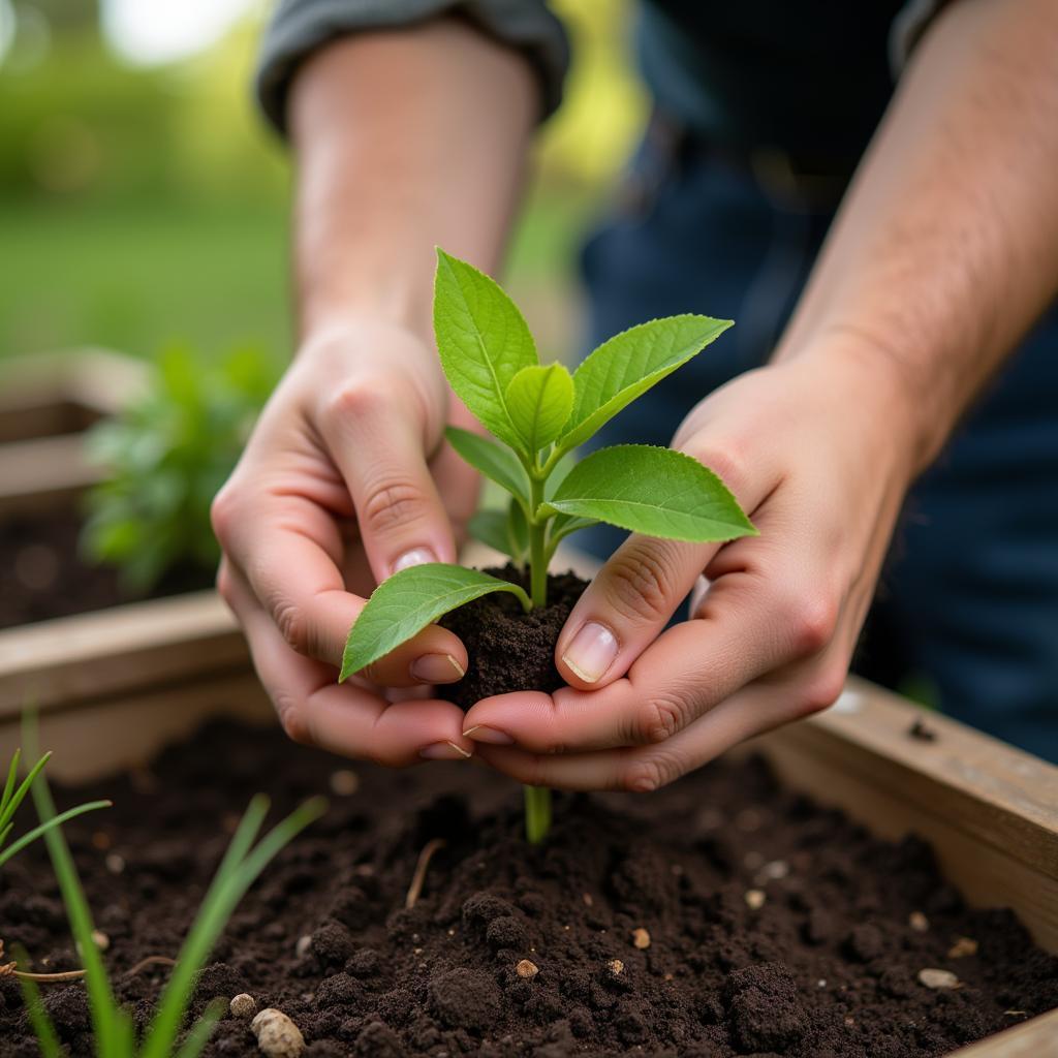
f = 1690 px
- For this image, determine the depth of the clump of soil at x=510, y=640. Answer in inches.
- 17.3 inches
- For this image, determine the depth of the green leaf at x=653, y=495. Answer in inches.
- 16.1 inches
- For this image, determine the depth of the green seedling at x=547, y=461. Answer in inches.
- 17.3 inches
